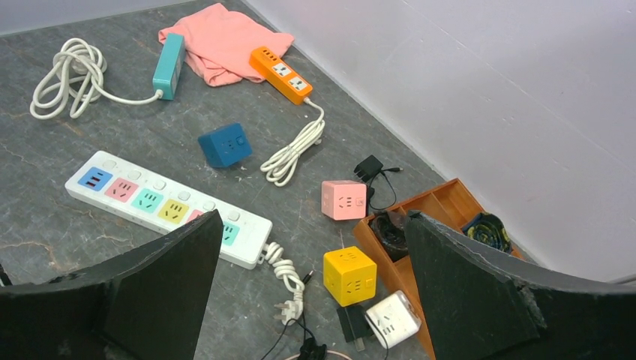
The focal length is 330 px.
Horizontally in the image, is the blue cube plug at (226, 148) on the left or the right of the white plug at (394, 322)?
left
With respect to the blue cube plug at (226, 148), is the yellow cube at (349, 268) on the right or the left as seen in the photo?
right
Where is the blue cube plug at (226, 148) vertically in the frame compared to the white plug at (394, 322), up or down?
up
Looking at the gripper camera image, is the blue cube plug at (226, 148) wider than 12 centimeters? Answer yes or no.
no
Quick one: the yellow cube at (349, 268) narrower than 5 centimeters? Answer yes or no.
no
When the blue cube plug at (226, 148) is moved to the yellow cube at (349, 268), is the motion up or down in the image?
down
